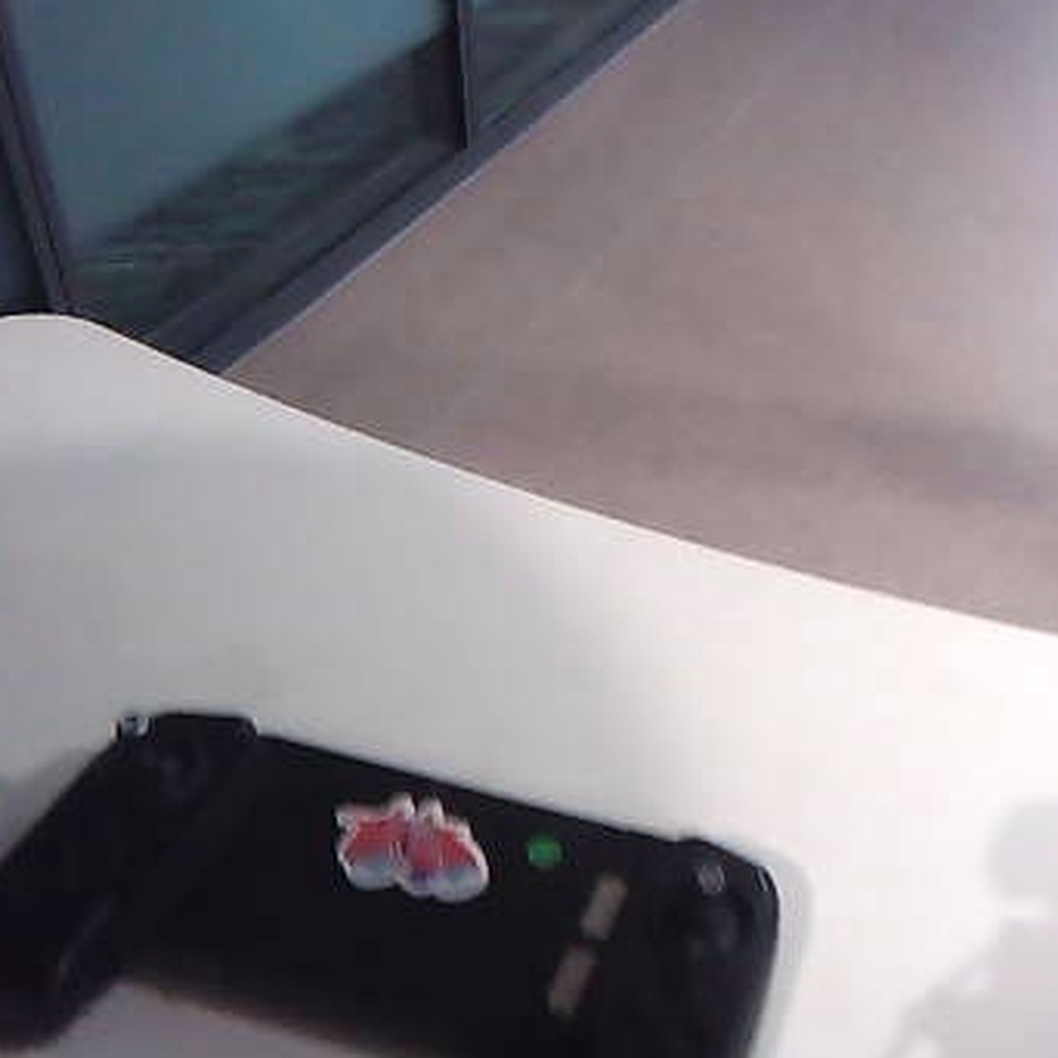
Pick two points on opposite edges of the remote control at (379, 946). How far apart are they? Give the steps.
Real span ~ 21.2 cm
Edge pixels: (10, 852), (750, 1041)
Span in pixels = sqrt((750 - 10)**2 + (1041 - 852)**2) = 764 px
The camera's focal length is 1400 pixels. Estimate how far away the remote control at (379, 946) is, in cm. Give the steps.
Distance = focal length * real span / span in pixels = 1400 * 21.2 / 764 = 38.8 cm
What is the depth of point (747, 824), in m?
0.467
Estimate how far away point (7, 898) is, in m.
0.383
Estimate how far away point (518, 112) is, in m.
2.648
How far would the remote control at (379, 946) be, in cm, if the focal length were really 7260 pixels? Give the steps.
Distance = focal length * real span / span in pixels = 7260 * 21.2 / 764 = 201.5 cm
